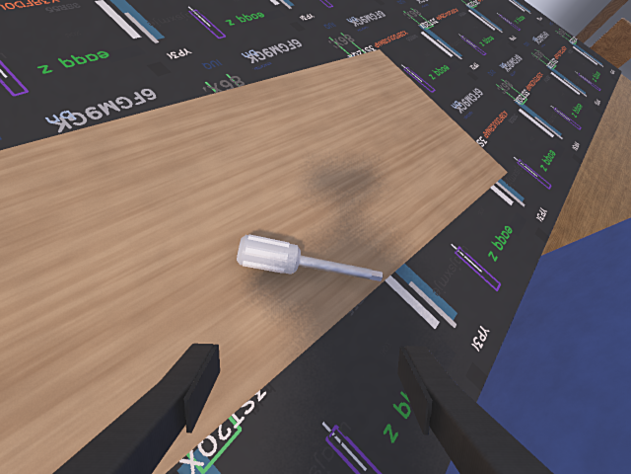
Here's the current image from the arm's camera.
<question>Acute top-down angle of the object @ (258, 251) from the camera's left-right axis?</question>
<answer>5°</answer>
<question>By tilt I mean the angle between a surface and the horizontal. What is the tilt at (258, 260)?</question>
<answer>53°</answer>
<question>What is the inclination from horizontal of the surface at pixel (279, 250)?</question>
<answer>7°</answer>
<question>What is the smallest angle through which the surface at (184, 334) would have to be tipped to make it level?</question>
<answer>0°</answer>
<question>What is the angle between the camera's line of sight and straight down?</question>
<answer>32°</answer>
